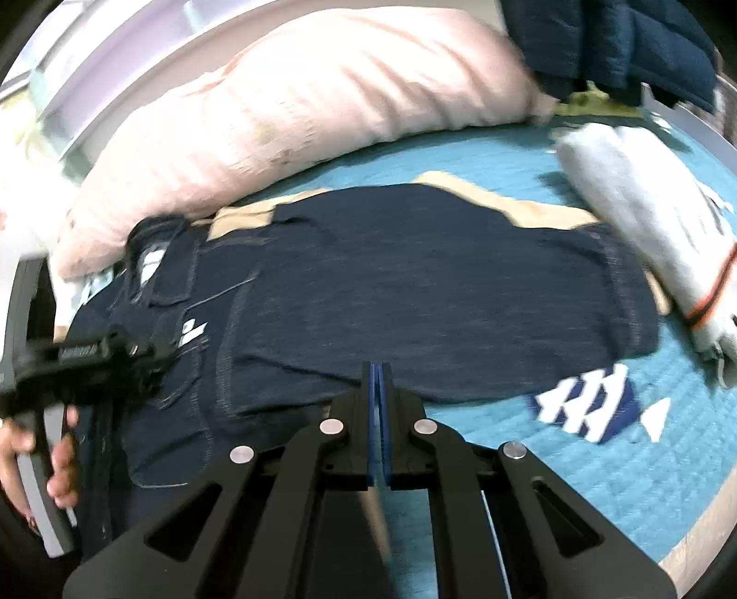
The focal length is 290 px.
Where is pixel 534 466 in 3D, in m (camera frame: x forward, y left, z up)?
(0.057, -0.044, -0.045)

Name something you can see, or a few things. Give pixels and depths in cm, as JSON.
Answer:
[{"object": "dark denim jacket", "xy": [439, 284], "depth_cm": 19.6}, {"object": "navy-and-white motif", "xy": [587, 406], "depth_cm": 15.2}, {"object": "teal quilted spread", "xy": [509, 155], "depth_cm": 33.4}, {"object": "long pink pillow", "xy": [300, 104], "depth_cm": 28.6}]

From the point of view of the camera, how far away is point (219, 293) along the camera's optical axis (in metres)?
0.278

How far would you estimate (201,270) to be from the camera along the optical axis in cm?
31.6

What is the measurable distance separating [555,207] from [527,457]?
27.7 centimetres

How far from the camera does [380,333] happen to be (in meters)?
0.185

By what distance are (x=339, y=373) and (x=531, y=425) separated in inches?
5.47

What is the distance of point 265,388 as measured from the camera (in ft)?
0.604

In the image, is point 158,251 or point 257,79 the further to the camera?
point 158,251

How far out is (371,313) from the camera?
0.634 ft

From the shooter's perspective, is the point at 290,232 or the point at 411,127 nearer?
the point at 290,232

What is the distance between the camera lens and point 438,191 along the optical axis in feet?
0.796

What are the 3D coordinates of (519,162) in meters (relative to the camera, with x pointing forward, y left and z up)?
(0.321, -0.209, 0.189)

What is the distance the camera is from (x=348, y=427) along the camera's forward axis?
0.269 feet

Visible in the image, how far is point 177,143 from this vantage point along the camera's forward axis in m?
0.299

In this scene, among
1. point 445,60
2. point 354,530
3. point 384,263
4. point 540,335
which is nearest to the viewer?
point 354,530

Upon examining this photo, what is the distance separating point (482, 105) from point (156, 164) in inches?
18.71

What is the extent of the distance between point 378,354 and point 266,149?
30.1 cm
